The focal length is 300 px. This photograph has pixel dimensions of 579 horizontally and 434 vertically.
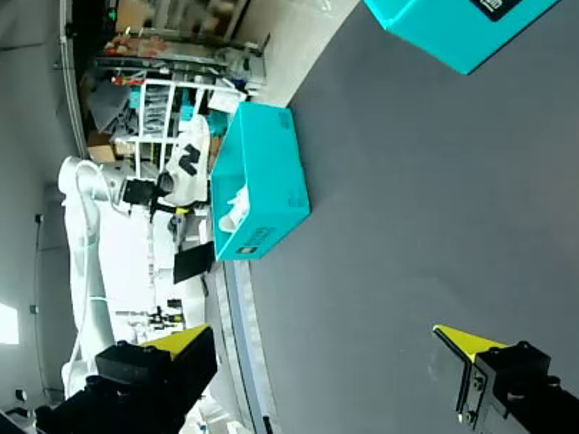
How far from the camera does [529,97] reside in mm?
225

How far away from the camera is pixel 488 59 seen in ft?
0.872

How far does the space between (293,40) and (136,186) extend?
256.7 centimetres

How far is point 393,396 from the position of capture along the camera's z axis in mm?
403

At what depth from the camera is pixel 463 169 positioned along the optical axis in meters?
0.314

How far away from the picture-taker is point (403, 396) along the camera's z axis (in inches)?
15.13

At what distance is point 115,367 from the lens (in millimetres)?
66

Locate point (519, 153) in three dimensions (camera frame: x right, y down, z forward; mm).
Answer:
(241, -70, 245)

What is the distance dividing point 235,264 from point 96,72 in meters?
3.129

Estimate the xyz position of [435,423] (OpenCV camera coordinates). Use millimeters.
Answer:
(201, 301, 320)

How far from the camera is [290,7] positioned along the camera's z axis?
2.748 metres

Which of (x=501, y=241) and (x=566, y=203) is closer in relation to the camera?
(x=566, y=203)

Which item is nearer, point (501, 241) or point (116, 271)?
point (501, 241)

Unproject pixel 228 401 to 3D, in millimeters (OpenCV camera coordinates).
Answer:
(-425, 1171, 1633)

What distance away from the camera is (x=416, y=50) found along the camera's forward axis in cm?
37.1

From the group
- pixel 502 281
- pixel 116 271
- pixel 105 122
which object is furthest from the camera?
pixel 116 271

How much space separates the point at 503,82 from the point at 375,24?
294mm

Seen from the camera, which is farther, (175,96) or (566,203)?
(175,96)

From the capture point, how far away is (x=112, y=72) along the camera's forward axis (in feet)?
9.154

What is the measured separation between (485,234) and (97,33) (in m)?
4.927

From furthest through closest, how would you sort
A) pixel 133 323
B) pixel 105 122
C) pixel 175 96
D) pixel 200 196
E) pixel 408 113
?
pixel 175 96, pixel 105 122, pixel 133 323, pixel 200 196, pixel 408 113

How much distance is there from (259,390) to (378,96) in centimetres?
131.2

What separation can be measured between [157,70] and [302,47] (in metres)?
1.603
